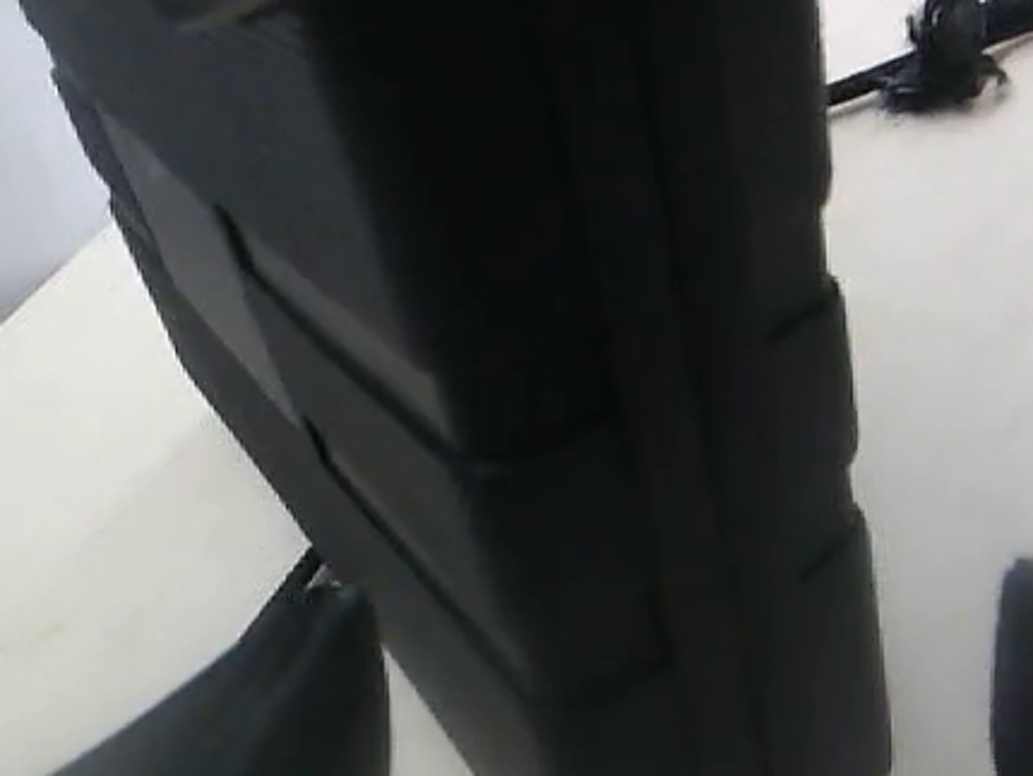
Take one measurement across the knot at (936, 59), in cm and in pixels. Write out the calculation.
Actual size ≈ 2.9 cm
Opposite edges: (922, 7), (950, 107)
Size in the image = √((950 − 922)² + (107 − 7)²) = 104 px
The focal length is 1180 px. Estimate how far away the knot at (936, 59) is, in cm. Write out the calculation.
Distance from the camera = focal length × actual size / size in the image = 1180 × 2.9 / 104 = 32.9 cm
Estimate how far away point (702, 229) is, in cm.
12.5
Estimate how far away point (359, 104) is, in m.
0.106
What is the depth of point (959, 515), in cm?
24.9
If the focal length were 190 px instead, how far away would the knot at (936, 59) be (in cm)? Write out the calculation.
Distance from the camera = focal length × actual size / size in the image = 190 × 2.9 / 104 = 5.3 cm
